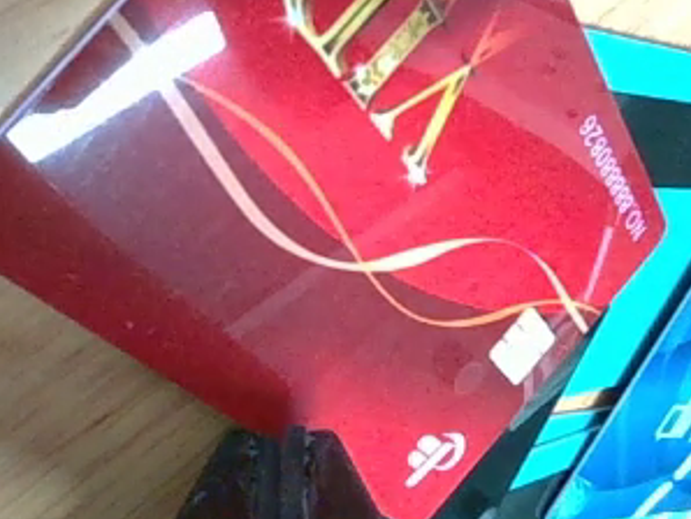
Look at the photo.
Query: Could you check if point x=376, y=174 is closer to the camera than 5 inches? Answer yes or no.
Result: yes
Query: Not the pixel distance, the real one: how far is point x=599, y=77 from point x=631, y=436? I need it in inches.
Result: ~3.2 inches
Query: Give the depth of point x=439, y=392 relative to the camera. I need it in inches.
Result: 4.4 inches, roughly.
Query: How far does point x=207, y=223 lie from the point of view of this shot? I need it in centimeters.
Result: Depth: 7.7 centimeters.
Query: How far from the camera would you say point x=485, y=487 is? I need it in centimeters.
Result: It's about 13.7 centimeters away.
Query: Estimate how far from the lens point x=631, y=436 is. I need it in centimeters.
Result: Maybe 16.3 centimeters.
